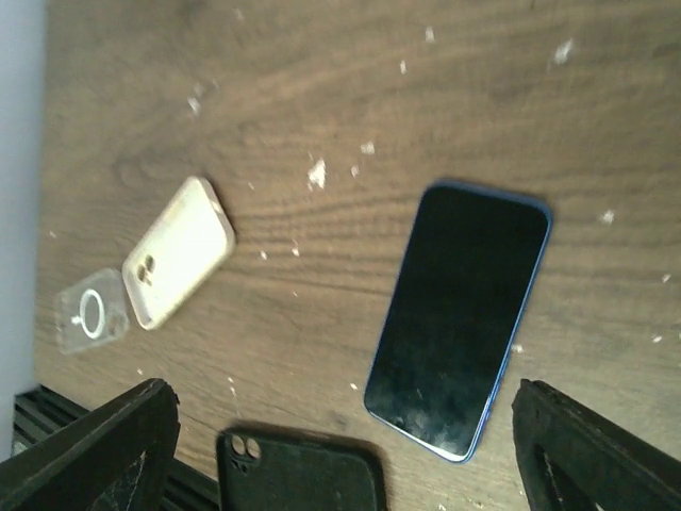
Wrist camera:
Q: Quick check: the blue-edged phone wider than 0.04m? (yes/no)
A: Yes
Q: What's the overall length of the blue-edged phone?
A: Around 0.146m
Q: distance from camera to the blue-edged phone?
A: Around 0.220m
